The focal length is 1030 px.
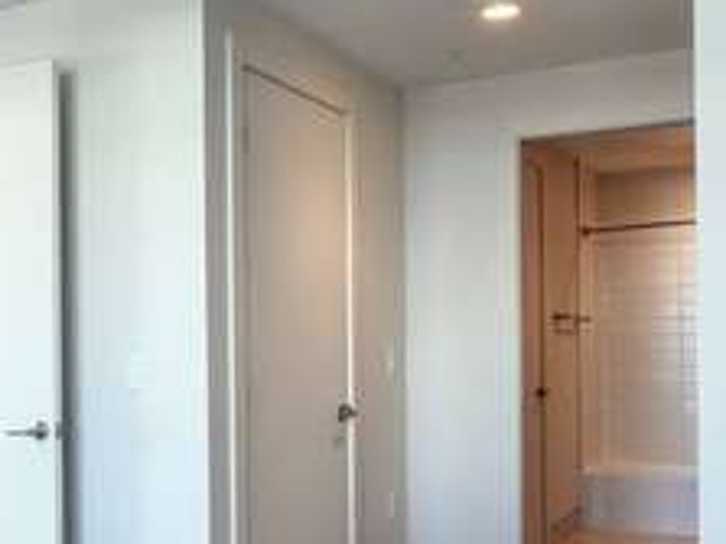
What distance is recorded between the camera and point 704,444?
2.52m

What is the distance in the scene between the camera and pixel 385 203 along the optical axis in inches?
181

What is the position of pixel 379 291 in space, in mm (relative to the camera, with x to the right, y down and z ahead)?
(50, 90, 4494)

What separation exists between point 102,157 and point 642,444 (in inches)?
198

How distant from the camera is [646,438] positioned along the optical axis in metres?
7.26

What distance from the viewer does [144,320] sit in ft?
10.5

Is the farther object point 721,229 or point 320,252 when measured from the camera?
point 320,252

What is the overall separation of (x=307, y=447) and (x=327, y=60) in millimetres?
1492

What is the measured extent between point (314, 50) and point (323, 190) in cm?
52

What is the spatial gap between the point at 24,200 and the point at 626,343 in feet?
16.9

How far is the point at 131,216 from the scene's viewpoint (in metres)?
3.24

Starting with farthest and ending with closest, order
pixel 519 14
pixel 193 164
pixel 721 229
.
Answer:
pixel 519 14, pixel 193 164, pixel 721 229

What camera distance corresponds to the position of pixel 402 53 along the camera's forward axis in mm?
4254

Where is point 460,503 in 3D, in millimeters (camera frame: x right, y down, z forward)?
(413, 1033, 4647)

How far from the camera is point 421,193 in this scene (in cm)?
480

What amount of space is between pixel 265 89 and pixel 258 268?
622mm

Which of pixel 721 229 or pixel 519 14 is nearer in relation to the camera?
pixel 721 229

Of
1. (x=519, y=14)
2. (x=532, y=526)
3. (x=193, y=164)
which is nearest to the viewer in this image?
(x=193, y=164)

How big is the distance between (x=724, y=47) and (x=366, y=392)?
217 centimetres

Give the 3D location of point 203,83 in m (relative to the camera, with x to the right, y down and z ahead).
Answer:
(-0.50, -0.57, 3.13)

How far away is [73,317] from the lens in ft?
10.9

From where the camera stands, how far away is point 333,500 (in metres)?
3.99

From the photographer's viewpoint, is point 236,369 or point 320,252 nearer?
point 236,369
